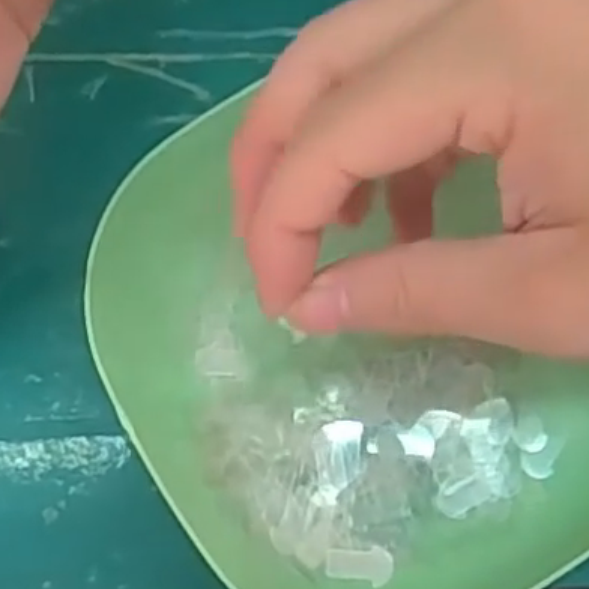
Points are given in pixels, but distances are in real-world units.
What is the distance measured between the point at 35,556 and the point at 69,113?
4.95 inches

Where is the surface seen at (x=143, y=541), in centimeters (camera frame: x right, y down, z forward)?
(-4.0, 6.6, 24.3)

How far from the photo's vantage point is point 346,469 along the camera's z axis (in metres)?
0.238

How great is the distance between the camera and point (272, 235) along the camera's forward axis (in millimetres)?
180

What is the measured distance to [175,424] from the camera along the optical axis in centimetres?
23.8

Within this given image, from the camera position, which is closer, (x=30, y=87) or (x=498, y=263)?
(x=498, y=263)

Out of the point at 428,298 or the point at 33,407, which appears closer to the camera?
the point at 428,298

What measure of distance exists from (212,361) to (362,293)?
0.074m

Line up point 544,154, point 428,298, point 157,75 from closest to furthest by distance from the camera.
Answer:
1. point 544,154
2. point 428,298
3. point 157,75

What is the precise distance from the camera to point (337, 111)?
166 mm

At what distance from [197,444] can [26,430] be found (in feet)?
0.165

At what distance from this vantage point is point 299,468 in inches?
9.35

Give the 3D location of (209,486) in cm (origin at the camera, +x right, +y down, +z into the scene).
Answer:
(-2.2, 4.9, 23.3)

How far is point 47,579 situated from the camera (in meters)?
0.243

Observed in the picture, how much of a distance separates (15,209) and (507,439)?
6.01 inches

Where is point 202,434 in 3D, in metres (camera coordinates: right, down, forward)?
(-0.024, 0.037, 0.239)

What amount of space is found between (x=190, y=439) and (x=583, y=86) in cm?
13.8

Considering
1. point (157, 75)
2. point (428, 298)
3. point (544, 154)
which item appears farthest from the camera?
point (157, 75)

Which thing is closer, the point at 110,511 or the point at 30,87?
the point at 110,511

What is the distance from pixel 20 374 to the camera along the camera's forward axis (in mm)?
255

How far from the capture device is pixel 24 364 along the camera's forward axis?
0.837 ft

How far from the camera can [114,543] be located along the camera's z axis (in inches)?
9.59

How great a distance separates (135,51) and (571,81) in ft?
0.531
